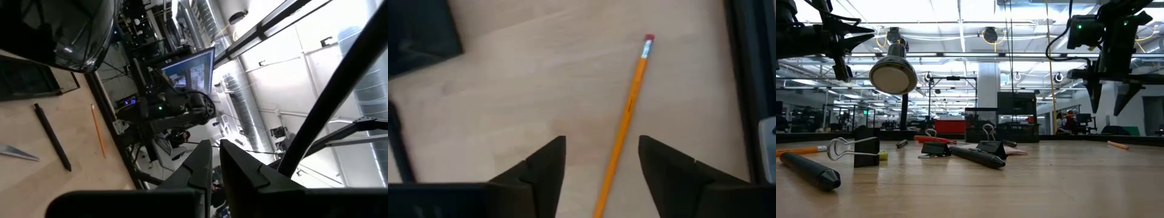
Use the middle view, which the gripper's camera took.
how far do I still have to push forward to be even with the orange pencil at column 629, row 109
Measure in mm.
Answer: 69 millimetres from the fingertips.
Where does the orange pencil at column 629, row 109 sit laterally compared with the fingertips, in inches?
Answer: It's 1.2 inches right.
